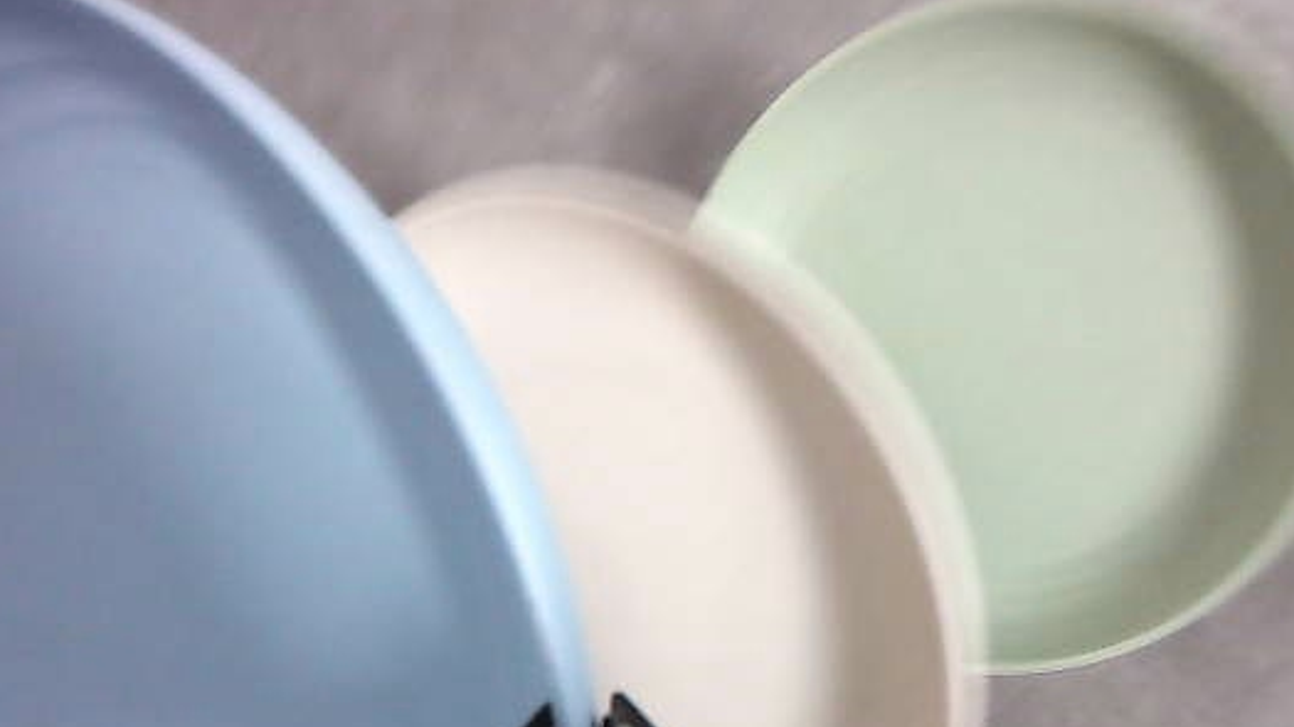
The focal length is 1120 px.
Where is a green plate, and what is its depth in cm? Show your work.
Pixel: (1075, 223)
Edges: (902, 19), (1255, 571)
Size in the image = sqrt((1255 - 902)^2 + (571 - 19)^2) = 655 px
Real size: about 17.9 cm
Distance from the camera = focal length * real size / size in the image = 1120 * 17.9 / 655 = 30.6 cm
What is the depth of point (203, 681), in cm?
17.3
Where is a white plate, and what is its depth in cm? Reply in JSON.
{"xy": [752, 503], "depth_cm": 24.9}
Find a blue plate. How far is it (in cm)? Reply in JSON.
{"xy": [178, 590], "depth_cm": 17.1}
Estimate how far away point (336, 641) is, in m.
0.157
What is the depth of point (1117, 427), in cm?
33.4
